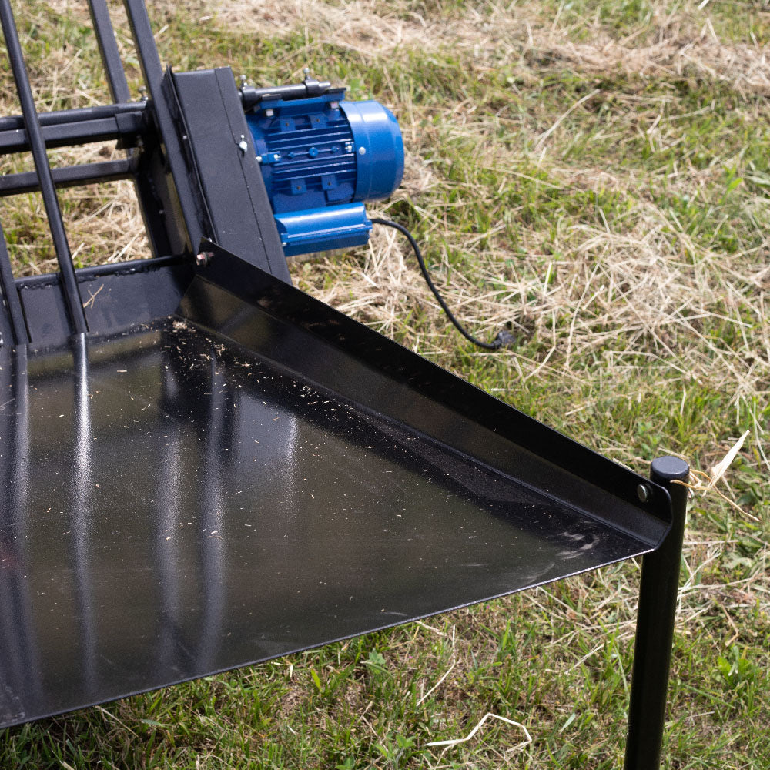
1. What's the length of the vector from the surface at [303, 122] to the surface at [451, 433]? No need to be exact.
59 cm
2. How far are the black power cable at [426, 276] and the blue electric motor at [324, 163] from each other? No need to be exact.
41 cm
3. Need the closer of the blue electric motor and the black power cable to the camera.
The blue electric motor
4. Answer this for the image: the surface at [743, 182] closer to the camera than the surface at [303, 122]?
No
